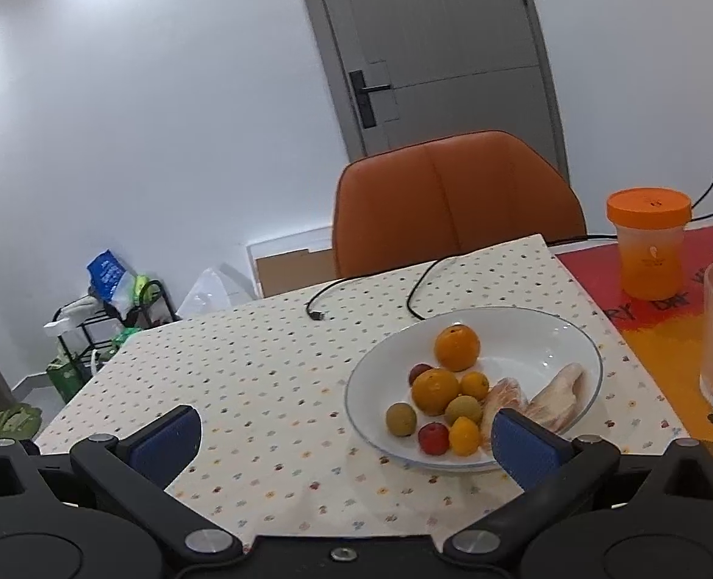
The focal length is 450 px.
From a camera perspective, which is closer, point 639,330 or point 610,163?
point 639,330

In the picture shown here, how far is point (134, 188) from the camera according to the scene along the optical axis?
1.833 metres

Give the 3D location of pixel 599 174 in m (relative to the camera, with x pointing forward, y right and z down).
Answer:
(1.409, 0.858, -0.409)

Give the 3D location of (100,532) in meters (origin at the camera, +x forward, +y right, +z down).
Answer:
(0.051, -0.037, 0.035)

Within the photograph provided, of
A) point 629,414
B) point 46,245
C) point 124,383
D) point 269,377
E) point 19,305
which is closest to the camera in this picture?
point 629,414

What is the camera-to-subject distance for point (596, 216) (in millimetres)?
1517

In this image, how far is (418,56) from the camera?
1.573 m

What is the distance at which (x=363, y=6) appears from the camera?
59.21 inches

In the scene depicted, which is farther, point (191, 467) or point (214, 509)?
point (191, 467)

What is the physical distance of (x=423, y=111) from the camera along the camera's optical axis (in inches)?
65.22

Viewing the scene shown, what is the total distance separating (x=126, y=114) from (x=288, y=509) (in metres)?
1.932

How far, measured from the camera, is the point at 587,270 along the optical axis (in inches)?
20.70

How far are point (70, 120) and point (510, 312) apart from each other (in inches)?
83.48

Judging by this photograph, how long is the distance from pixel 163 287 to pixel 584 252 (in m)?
1.871

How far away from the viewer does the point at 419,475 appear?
30.6 cm

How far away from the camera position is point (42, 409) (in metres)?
2.064

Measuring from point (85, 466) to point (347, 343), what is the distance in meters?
0.442

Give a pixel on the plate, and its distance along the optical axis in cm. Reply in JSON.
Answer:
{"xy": [563, 338], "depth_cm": 35.7}
